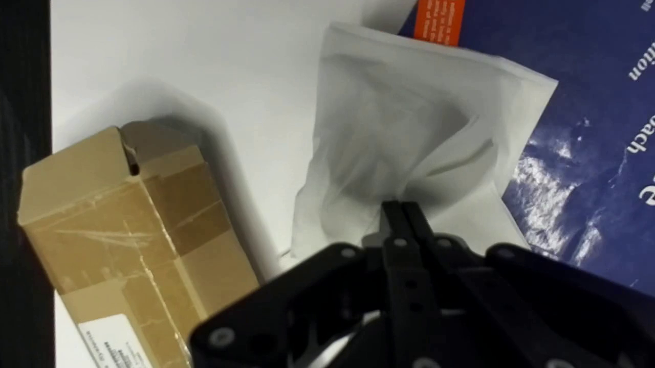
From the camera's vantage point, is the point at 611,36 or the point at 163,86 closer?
the point at 611,36

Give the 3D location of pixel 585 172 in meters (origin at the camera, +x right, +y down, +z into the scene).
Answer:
(0.139, -0.007, 0.206)

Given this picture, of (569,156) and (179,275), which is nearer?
(569,156)

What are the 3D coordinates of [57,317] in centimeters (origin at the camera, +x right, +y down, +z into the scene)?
(-23.8, 11.5, 32.7)

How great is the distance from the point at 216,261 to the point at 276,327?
16.7 centimetres

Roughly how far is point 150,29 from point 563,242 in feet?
0.987

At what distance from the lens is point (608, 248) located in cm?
21.2

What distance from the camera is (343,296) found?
12.1 cm

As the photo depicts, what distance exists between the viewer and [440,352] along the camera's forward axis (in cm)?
7.3

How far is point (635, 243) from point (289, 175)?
8.41 inches

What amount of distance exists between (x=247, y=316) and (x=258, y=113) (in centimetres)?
19.6

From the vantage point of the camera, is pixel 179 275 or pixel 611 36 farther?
pixel 179 275

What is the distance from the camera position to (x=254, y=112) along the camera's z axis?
10.50 inches

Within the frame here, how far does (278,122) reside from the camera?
266mm

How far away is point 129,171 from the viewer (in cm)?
22.2

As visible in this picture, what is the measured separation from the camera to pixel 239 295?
25.1 centimetres

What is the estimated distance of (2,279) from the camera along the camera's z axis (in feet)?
1.074
